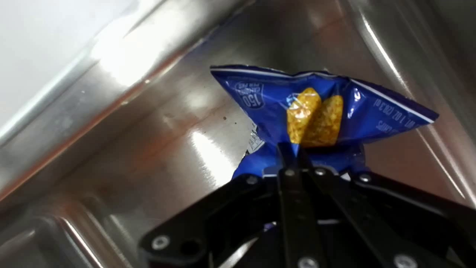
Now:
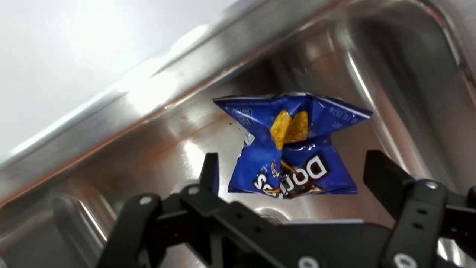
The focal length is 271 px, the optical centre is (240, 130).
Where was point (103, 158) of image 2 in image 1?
[85, 170]
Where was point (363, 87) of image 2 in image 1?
[386, 58]
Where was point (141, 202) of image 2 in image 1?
on the gripper
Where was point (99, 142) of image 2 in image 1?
[51, 150]
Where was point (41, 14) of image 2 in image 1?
out of view
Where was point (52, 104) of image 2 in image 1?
out of view
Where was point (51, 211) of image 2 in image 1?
[32, 232]
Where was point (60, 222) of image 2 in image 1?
[43, 245]
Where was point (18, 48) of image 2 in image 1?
out of view
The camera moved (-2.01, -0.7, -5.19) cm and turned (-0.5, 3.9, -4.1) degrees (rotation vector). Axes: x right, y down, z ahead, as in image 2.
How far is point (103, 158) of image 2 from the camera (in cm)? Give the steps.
Same point in image 1: (85, 170)
Lens distortion: small
With the camera's turn undone = (85, 170) rotated by (0.5, -3.9, 4.1) degrees = (57, 157)
Disparity in x = 57 - 103 = -46 px
Pixels from centre = 57 - 240 = -183 px
Depth = (focal length * move right - pixels from centre * move ahead) / disparity = (271 * (-2.01) - (-183) * (-5.19)) / (-46) = (-544.71 - 949.77) / (-46) = -1494.48 / (-46) = 32.5 cm
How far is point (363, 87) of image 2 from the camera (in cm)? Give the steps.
Same point in image 1: (386, 58)
Lens distortion: small
With the camera's turn undone = (386, 58) rotated by (0.5, -3.9, 4.1) degrees = (368, 68)
Disparity in y = 68 - 87 = -19 px
Pixels from centre = 68 - 130 = -62 px
Depth = (focal length * move down - pixels from centre * move ahead) / disparity = (271 * (-0.7) - (-62) * (-5.19)) / (-19) = (-189.7 - 321.78) / (-19) = -511.48 / (-19) = 26.9 cm
